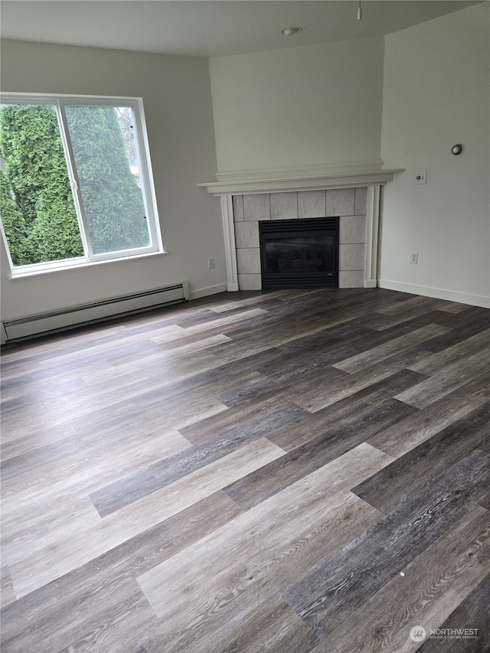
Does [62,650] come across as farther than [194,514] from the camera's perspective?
No

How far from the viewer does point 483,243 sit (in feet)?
12.3

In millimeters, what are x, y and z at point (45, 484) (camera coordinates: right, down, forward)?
(-932, 737, 1983)

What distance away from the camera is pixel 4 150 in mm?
3572

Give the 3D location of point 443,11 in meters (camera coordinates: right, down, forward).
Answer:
(1.62, -2.57, 3.46)

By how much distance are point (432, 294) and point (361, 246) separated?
914 millimetres

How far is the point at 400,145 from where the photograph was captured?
419cm

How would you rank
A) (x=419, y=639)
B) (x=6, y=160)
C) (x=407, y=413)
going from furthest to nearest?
(x=6, y=160) > (x=407, y=413) > (x=419, y=639)

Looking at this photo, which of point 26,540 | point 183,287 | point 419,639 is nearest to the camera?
point 419,639

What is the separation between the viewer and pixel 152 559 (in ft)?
5.09

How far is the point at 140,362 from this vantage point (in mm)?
3221

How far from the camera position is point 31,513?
181 cm

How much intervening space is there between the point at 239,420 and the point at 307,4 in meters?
2.98

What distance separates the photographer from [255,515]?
1.71 m

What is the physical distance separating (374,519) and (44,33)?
3912 mm

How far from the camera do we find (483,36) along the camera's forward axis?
11.0 feet

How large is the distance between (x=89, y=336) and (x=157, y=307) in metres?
0.88

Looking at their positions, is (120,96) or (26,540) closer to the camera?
(26,540)

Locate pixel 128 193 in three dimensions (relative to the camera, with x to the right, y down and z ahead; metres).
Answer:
(-1.16, -1.32, 4.21)

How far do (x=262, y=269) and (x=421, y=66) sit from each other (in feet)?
8.01

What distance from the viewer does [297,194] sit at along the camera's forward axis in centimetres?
458

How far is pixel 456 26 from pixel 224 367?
11.1 ft

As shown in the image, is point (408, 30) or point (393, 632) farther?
point (408, 30)
